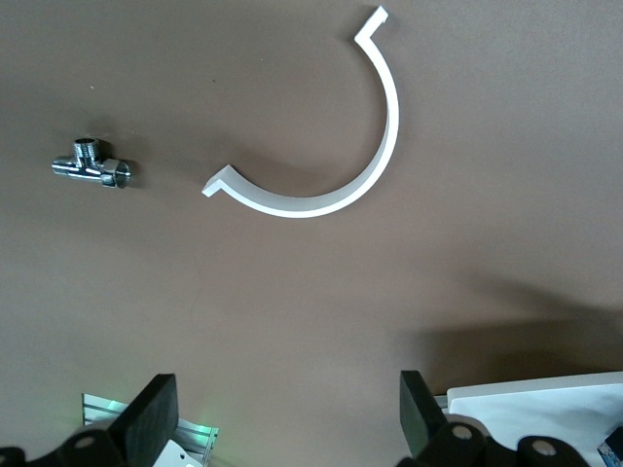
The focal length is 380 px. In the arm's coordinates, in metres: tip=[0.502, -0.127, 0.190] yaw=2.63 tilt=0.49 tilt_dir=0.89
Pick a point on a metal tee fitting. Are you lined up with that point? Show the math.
Metal tee fitting: at (92, 166)
Where the gripper would land: (320, 187)
Gap right in the picture ≈ -0.192 m
Gap up in the picture ≈ 0.024 m
Picture right, in the arm's axes = (cos(yaw), sin(yaw)) = (cos(2.63), sin(2.63)) = (-0.872, 0.490)
Picture up, in the arm's axes = (-sin(yaw), cos(yaw)) = (-0.490, -0.872)
Move = gap right × picture right + gap up × picture up = -0.192 × (-0.872, 0.490) + 0.024 × (-0.490, -0.872) = (0.156, -0.115) m
Target = tip + move = (0.502, -0.127) + (0.156, -0.115) = (0.658, -0.242) m
Distance to move = √(0.156² + (-0.115)²) = 0.194 m
Lined up (within 0.02 m)? 0.194 ≥ 0.02, so no
